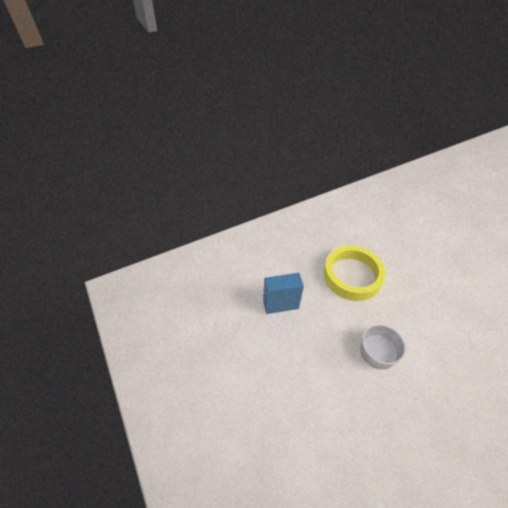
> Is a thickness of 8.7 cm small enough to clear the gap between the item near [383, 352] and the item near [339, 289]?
nope
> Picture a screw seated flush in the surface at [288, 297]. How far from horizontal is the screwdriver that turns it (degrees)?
0
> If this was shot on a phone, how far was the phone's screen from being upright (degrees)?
51
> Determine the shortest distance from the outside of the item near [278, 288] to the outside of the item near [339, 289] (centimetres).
5.9
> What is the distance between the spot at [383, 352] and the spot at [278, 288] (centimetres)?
17.7
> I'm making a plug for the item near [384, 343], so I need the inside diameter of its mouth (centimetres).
5.5
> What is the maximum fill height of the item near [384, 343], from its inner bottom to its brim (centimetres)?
2.3
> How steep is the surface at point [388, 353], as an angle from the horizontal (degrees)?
0
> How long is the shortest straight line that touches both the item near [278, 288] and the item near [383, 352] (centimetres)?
10.1
